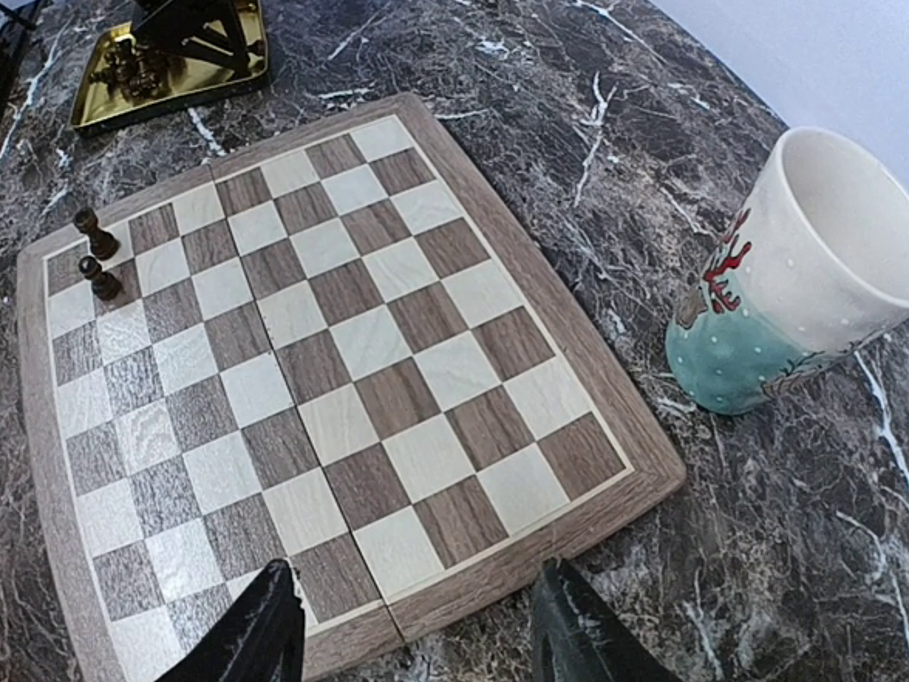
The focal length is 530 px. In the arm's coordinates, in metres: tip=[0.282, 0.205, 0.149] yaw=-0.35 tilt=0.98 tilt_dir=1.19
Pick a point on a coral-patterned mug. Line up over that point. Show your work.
Coral-patterned mug: pixel (817, 268)
Where the gripper would land: (406, 594)
Error right in the picture ≈ 0.143 m
Error up in the picture ≈ 0.087 m
Picture right, in the arm's axes = (cos(yaw), sin(yaw)) = (cos(-0.35), sin(-0.35)) = (0.939, -0.343)
Picture up, in the arm's axes = (-sin(yaw), cos(yaw)) = (0.343, 0.939)
Move = error right × picture right + error up × picture up = 0.143 × (0.939, -0.343) + 0.087 × (0.343, 0.939) = (0.164, 0.033) m
Target = tip + move = (0.282, 0.205) + (0.164, 0.033) = (0.446, 0.238) m
Length of the move = √(0.164² + 0.033²) = 0.167 m
Lined up before the move (within 0.02 m)? 0.167 ≥ 0.02, so no
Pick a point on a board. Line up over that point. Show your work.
Board: pixel (342, 376)
Where the gripper would land: (406, 594)
Error right in the picture ≈ -0.028 m
Error up in the picture ≈ 0.095 m
Picture right, in the arm's axes = (cos(yaw), sin(yaw)) = (cos(-0.35), sin(-0.35)) = (0.939, -0.343)
Picture up, in the arm's axes = (-sin(yaw), cos(yaw)) = (0.343, 0.939)
Move = error right × picture right + error up × picture up = -0.028 × (0.939, -0.343) + 0.095 × (0.343, 0.939) = (0.006, 0.099) m
Target = tip + move = (0.282, 0.205) + (0.006, 0.099) = (0.288, 0.304) m
Length of the move = √(0.006² + 0.099²) = 0.099 m
Lined up before the move (within 0.02 m)? 0.099 ≥ 0.02, so no
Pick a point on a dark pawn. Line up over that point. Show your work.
Dark pawn: pixel (105, 245)
Where the gripper would land: (406, 594)
Error right in the picture ≈ -0.173 m
Error up in the picture ≈ 0.170 m
Picture right, in the arm's axes = (cos(yaw), sin(yaw)) = (cos(-0.35), sin(-0.35)) = (0.939, -0.343)
Picture up, in the arm's axes = (-sin(yaw), cos(yaw)) = (0.343, 0.939)
Move = error right × picture right + error up × picture up = -0.173 × (0.939, -0.343) + 0.170 × (0.343, 0.939) = (-0.104, 0.219) m
Target = tip + move = (0.282, 0.205) + (-0.104, 0.219) = (0.178, 0.424) m
Length of the move = √((-0.104)² + 0.219²) = 0.242 m
Lined up before the move (within 0.02 m)? 0.242 ≥ 0.02, so no
